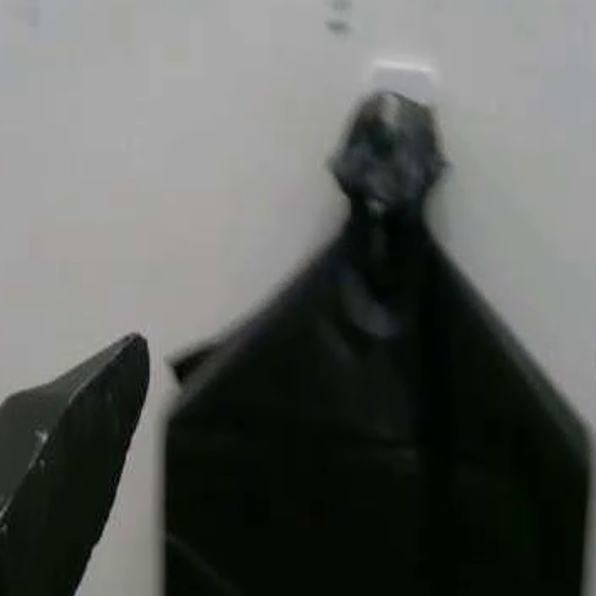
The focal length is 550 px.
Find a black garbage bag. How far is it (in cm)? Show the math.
Pixel: (378, 465)
Edge pixels: (178, 400), (561, 400)
Size in the image = 561 - 178 = 383 px
Real size ≈ 26.8 cm
Distance from the camera = focal length · real size / size in the image = 550 · 26.8 / 383 = 38.5 cm
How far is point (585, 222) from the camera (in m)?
0.376
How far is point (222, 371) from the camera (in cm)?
40.5
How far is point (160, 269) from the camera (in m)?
0.457
